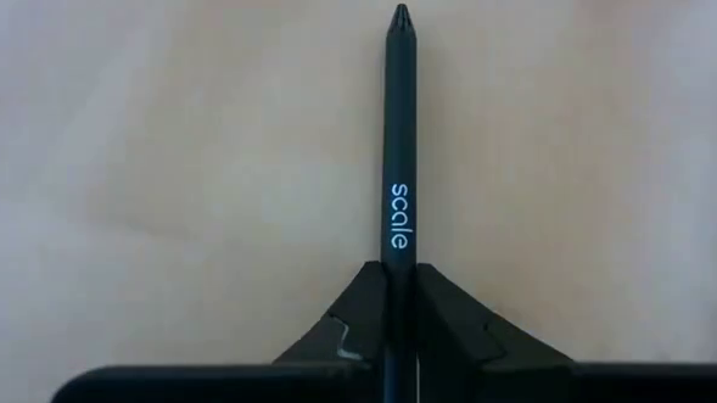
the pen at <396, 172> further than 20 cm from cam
no

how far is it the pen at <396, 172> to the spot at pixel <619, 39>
11.3 cm

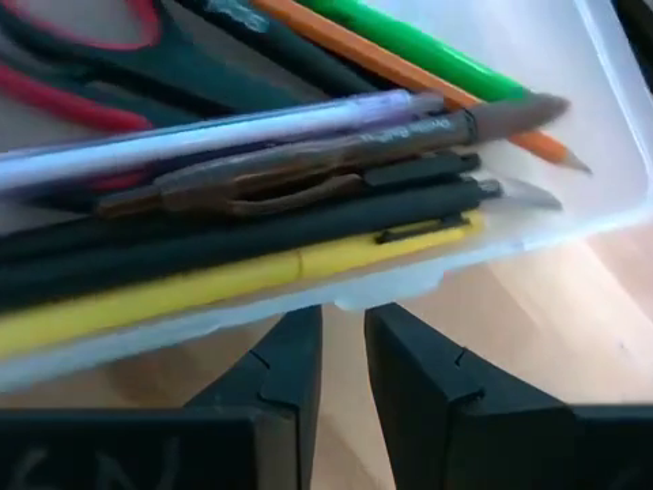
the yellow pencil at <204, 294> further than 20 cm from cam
no

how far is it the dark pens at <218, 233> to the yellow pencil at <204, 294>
1.4 cm

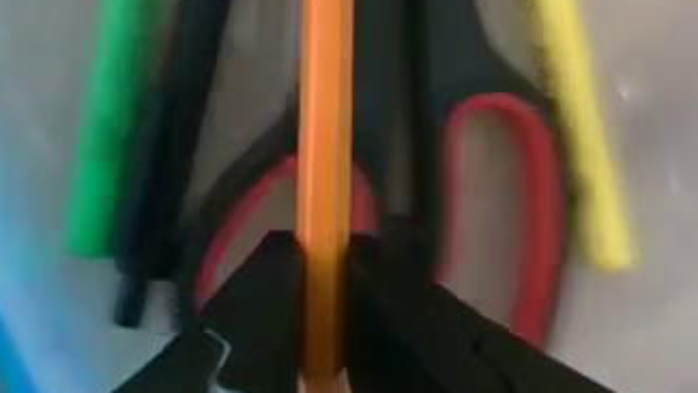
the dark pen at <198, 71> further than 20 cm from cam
no

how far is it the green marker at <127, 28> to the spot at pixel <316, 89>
3.9 cm

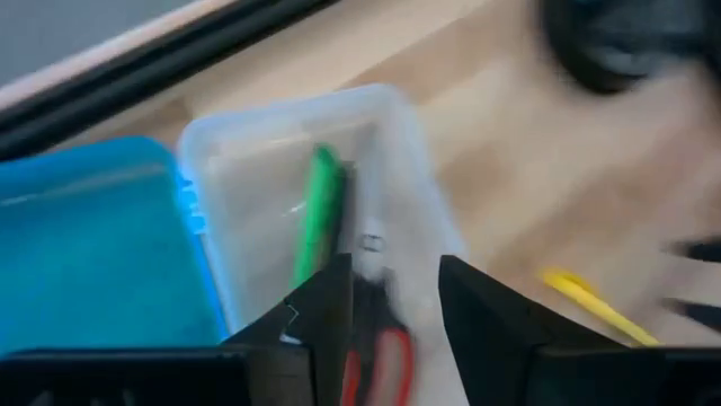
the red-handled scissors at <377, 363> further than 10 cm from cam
yes

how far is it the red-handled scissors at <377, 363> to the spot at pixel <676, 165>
30.9 cm

